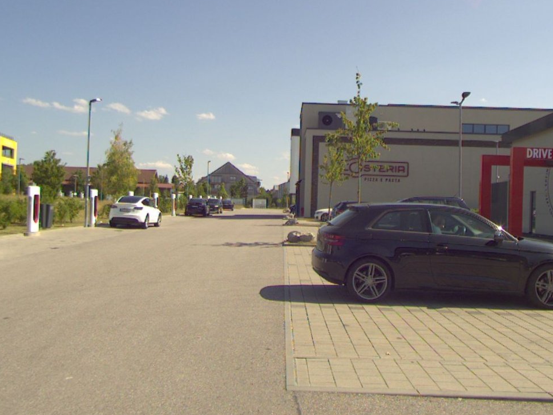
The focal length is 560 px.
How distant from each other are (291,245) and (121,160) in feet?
178

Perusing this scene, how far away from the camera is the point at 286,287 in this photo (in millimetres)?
8770

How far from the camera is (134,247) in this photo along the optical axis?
15.9m

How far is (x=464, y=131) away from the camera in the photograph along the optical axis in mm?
44723

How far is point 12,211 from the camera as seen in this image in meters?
24.2

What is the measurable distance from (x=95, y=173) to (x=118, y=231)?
5765 centimetres

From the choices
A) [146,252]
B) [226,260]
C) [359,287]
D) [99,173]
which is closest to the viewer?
[359,287]

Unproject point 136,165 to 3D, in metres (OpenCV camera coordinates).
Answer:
(-17.11, -4.87, 68.09)

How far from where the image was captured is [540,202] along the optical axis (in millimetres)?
29382

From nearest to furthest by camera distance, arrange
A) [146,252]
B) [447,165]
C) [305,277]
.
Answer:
[305,277]
[146,252]
[447,165]

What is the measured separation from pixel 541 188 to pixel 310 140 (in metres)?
19.5

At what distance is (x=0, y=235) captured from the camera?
19007mm

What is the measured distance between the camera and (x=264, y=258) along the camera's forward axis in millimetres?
13045

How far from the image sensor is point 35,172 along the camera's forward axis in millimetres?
57177

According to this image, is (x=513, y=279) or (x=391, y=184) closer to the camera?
(x=513, y=279)

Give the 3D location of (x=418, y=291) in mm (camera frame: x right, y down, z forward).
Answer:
(2215, 1270, 8892)

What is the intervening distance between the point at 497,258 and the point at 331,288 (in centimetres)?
254

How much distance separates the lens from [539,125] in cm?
2968

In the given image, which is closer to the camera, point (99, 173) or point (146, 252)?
point (146, 252)

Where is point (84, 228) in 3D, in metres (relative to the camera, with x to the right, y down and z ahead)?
(-8.59, 0.87, 24.93)

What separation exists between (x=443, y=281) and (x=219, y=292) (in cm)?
326

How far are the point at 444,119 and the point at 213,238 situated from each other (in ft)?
114

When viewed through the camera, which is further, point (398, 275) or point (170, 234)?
point (170, 234)
